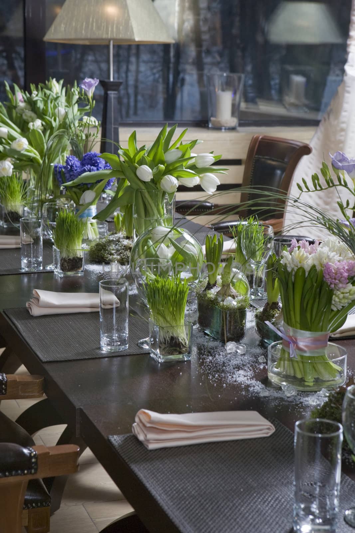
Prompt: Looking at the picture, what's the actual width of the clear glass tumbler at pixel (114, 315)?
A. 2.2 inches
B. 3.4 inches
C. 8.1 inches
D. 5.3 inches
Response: A

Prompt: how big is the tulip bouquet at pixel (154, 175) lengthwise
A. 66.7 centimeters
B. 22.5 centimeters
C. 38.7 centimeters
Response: C

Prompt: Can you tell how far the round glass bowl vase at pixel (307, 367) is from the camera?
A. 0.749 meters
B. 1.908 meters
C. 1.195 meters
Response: B

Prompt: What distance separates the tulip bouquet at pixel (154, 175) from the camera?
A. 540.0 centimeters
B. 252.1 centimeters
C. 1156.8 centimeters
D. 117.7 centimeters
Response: B

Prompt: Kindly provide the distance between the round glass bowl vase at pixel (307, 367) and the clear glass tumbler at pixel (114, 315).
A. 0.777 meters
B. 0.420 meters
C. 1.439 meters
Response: B

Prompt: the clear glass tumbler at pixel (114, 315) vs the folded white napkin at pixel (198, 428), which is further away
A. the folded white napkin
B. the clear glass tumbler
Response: B

